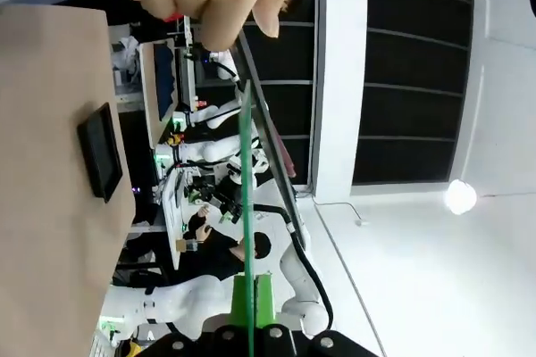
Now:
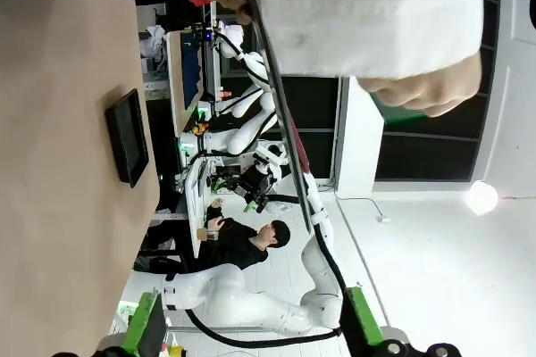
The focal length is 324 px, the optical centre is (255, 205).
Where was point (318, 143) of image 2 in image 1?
[294, 149]
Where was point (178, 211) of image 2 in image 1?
[156, 223]
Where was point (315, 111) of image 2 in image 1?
[290, 117]
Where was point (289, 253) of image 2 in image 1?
[269, 261]
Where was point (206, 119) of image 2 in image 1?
[182, 129]
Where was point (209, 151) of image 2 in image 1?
[185, 161]
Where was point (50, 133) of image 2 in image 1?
[21, 151]
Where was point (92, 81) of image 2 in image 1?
[63, 97]
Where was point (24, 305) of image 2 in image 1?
[2, 325]
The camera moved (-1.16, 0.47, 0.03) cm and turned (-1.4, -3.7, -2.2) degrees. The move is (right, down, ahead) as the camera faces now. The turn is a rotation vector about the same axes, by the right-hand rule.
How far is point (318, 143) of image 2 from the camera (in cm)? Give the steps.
Same point in image 1: (294, 149)
Lens distortion: small
Corrected for the turn = (294, 149) rotated by (1.4, 3.7, 2.2) degrees = (318, 142)
Shift in y = 142 - 143 = -1 px, too small to triangulate
Depth by eye ≈ 502.8 cm
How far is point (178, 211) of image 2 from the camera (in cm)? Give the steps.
Same point in image 1: (156, 223)
Lens distortion: small
Corrected for the turn = (156, 223) rotated by (1.4, 3.7, 2.2) degrees = (178, 211)
Shift in x = 178 - 178 = 0 px, too small to triangulate
Depth by eye ≈ 213.0 cm
